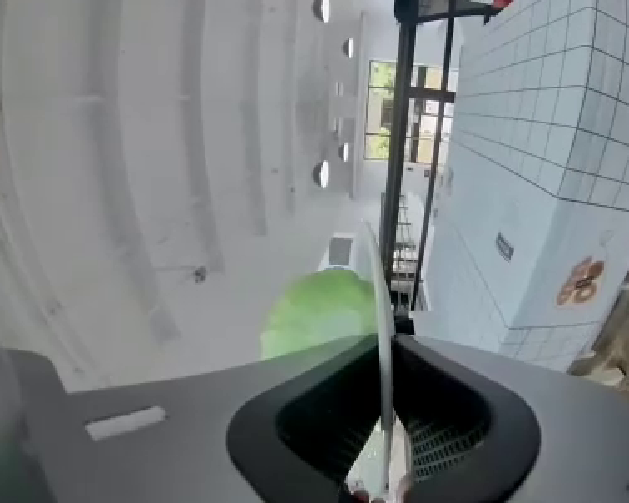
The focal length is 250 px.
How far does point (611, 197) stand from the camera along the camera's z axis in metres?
0.225

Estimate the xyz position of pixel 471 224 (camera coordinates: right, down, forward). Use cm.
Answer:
(46.8, -7.3, 65.5)

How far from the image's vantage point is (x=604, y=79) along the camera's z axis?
148mm

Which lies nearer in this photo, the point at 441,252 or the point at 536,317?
the point at 536,317

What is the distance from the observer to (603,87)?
0.155 m

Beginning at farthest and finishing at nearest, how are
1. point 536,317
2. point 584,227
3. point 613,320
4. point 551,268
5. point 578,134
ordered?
1. point 613,320
2. point 536,317
3. point 551,268
4. point 584,227
5. point 578,134

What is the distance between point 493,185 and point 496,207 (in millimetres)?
63

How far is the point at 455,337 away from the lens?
771 millimetres

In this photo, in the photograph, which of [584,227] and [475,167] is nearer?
[584,227]

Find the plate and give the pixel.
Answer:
(383, 327)

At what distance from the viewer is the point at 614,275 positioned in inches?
11.43

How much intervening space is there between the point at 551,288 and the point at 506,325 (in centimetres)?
12.8

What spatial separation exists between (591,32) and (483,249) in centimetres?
54.5

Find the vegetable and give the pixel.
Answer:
(321,312)

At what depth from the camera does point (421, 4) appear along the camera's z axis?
1.988ft

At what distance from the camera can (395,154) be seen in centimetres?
109.6

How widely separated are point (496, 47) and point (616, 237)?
0.584 meters

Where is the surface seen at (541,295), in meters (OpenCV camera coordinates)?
(0.424, 0.106, 0.360)

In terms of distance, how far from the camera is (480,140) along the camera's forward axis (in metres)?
0.586
